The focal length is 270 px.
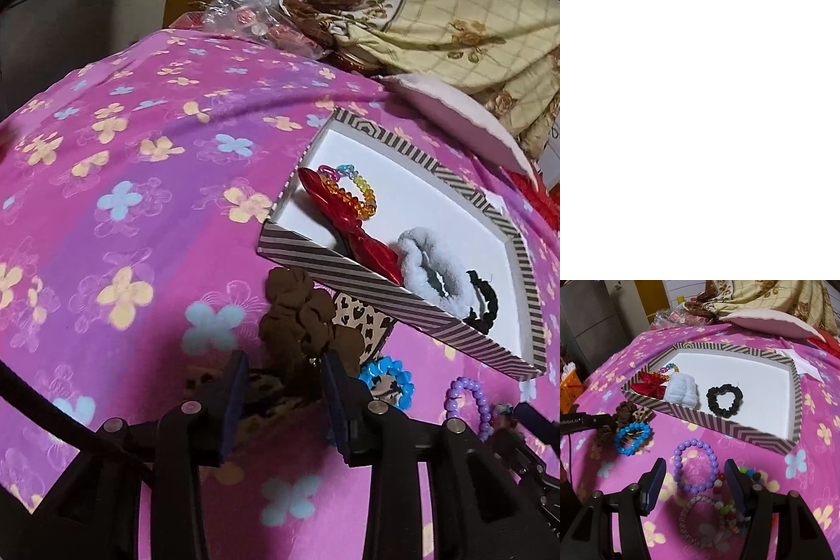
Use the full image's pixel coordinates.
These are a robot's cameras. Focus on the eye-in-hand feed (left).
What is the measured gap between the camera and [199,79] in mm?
314

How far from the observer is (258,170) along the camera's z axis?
23.2 cm

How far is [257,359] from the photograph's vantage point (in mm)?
153

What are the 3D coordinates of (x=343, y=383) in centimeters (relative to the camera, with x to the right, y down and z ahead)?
(2.4, 3.9, 9.2)

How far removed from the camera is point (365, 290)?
0.171m

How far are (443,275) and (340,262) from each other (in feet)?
0.290

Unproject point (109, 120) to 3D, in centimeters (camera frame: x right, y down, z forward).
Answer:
(-18.4, -17.4, 20.3)

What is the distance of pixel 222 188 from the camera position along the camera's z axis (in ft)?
0.686

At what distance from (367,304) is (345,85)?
19.36 inches

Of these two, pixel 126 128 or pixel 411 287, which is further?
pixel 126 128

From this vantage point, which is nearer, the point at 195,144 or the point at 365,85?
the point at 195,144

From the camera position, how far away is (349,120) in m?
0.279

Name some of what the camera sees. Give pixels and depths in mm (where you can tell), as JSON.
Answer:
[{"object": "rainbow bead bracelet", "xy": [354, 194]}, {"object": "pink flowered cloth", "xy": [113, 214], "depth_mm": 173}, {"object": "brown scrunchie", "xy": [303, 314], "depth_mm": 148}, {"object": "striped box", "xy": [329, 257], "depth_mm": 159}]

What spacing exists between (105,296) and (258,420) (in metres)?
0.122

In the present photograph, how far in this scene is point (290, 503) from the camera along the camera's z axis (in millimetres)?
115

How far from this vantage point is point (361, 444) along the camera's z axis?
0.063 metres

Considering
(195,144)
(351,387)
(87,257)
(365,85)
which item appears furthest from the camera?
(365,85)

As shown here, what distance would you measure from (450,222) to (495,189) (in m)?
0.261
